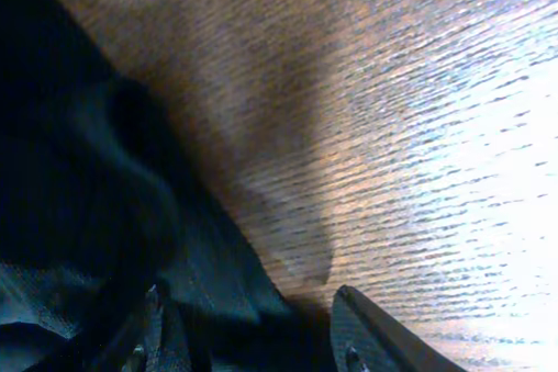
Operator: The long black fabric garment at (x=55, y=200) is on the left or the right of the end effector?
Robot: I'd say left.
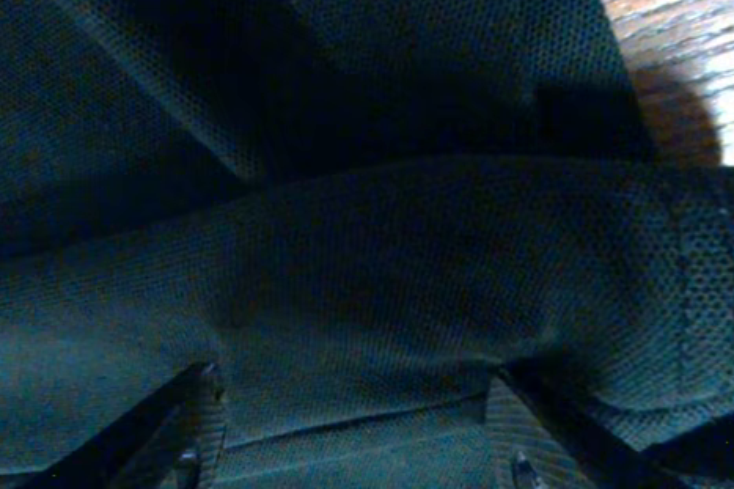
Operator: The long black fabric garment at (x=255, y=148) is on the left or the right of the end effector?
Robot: I'd say left.
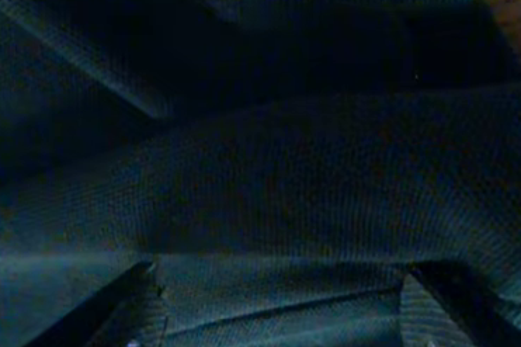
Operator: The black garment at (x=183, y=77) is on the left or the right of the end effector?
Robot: I'd say left.
